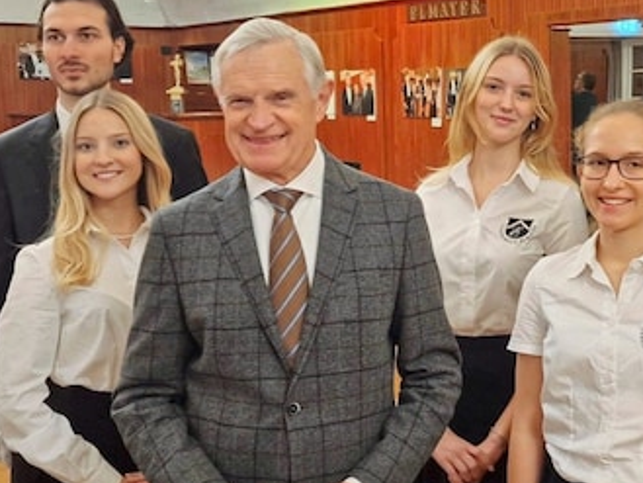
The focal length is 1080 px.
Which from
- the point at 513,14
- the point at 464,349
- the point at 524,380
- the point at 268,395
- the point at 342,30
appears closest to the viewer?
the point at 268,395

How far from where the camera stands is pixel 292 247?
1.99 meters

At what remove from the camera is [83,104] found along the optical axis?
105 inches

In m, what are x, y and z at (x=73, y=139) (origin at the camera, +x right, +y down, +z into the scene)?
(-0.59, -0.24, 2.64)

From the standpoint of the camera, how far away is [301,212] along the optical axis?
2028 mm

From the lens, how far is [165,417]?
6.44ft

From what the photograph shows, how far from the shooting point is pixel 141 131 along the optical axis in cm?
265

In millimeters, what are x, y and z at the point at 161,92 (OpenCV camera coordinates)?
(-1799, -1689, 12479)

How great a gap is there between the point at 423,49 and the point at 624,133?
6.27m

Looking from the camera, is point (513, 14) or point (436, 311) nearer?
point (436, 311)

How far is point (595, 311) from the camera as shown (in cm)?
219

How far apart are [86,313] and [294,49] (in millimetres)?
903

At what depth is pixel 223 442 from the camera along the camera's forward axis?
6.44 ft

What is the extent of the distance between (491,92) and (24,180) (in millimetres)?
1342

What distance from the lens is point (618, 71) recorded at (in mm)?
7702

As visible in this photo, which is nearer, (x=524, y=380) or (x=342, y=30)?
(x=524, y=380)

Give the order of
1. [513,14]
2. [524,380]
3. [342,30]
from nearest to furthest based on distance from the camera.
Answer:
[524,380], [513,14], [342,30]

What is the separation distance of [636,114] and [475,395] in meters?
0.89

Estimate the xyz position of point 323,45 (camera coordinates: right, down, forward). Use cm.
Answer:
(3, -173, 955)

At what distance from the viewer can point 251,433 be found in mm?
1943

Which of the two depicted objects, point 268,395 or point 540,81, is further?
point 540,81

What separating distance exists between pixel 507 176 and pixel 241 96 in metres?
1.09

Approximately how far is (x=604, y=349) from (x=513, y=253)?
614mm
